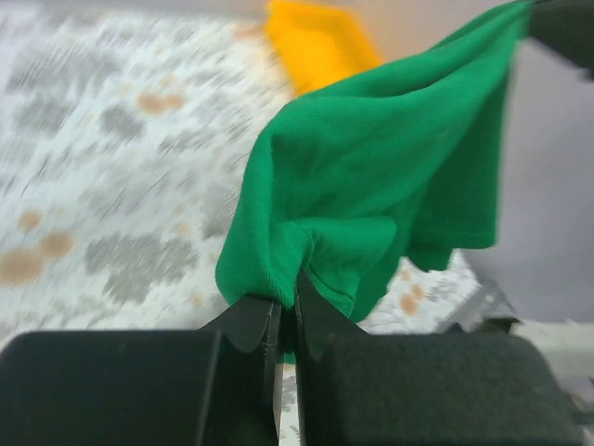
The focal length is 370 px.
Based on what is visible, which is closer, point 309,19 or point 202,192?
point 202,192

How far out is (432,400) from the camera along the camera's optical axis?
1.15 inches

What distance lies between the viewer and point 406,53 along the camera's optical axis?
0.790 meters

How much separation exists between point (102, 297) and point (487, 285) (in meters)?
0.741

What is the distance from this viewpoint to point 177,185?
0.503 metres

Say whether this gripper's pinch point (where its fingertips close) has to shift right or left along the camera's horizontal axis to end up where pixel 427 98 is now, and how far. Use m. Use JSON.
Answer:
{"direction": "right", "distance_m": 0.062}

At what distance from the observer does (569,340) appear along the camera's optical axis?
1.436 feet

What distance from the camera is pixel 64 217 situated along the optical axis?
41.2 centimetres

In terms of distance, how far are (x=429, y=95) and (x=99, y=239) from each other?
0.393 metres

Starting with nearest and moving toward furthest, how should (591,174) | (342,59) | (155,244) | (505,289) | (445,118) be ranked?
(445,118)
(155,244)
(591,174)
(505,289)
(342,59)

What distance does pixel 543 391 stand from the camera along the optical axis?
0.030 meters

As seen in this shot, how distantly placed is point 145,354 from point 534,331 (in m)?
0.573

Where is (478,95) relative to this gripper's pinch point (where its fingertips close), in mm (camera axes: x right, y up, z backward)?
(94, 83, -29)

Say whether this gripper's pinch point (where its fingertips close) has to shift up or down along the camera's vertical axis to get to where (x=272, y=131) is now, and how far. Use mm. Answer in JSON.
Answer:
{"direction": "up", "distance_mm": 51}

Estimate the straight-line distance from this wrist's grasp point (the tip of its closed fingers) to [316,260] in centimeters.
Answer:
1.3

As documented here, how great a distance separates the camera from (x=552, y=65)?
2.022 ft

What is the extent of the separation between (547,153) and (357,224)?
0.678 m

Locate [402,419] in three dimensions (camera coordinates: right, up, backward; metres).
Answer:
(0.009, -0.015, -0.028)

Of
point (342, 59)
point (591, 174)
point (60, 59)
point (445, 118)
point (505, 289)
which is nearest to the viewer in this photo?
point (445, 118)

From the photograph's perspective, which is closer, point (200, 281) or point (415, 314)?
point (200, 281)

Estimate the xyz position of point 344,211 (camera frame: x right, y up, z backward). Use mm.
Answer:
(25, 7, -164)

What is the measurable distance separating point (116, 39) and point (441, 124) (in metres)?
0.565

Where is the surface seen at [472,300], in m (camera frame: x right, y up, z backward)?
(0.371, -0.150, -0.732)

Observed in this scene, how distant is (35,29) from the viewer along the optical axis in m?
0.492

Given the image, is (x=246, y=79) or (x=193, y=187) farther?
(x=246, y=79)

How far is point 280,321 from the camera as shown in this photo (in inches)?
3.40

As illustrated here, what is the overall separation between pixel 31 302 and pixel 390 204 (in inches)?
14.62
